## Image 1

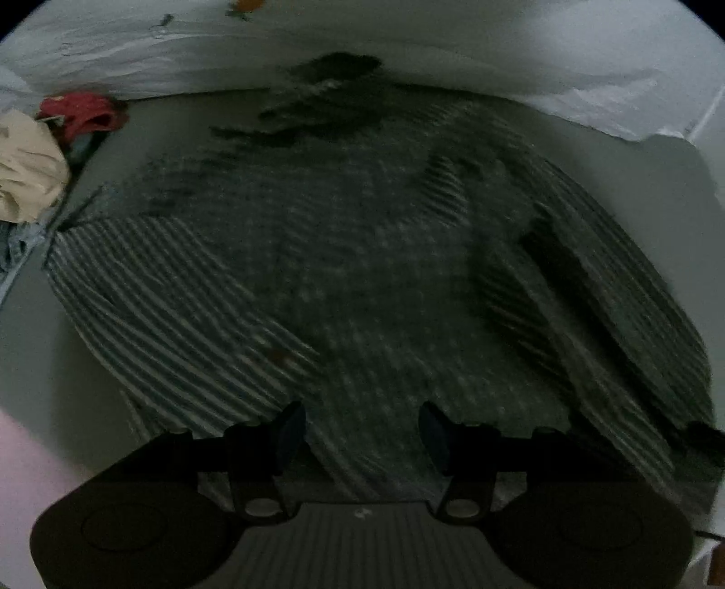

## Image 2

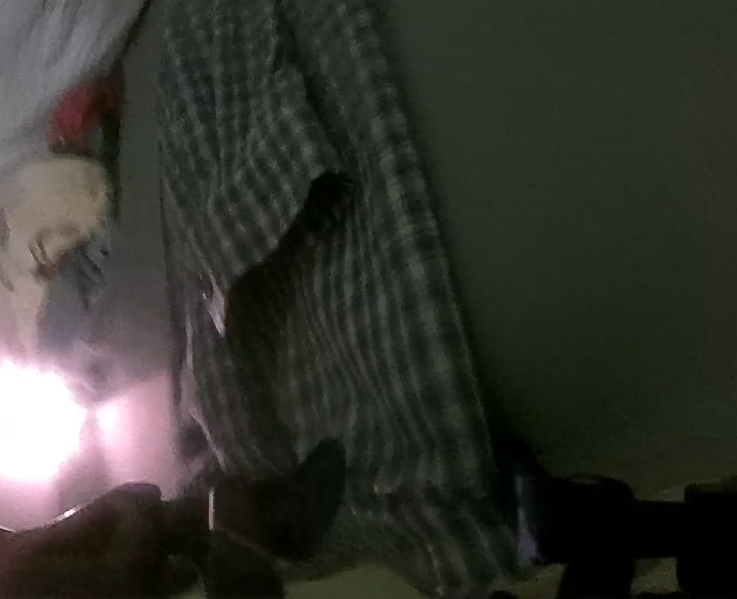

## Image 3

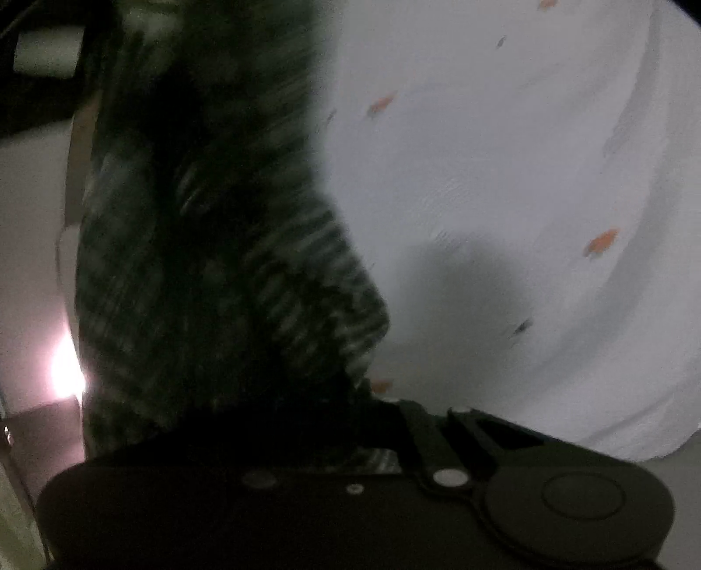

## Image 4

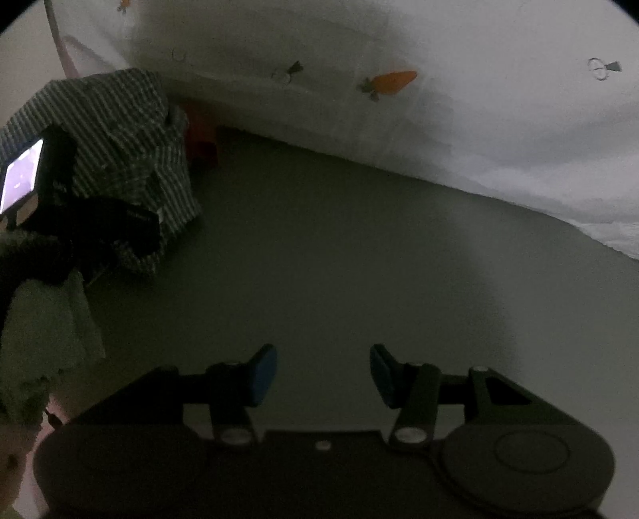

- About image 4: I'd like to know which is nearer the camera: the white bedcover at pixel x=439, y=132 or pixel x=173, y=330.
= pixel x=173, y=330
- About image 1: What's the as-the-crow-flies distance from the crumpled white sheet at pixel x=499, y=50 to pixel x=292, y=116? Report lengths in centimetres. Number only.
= 31.7
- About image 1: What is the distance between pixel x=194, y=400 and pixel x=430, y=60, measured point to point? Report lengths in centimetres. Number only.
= 50.5
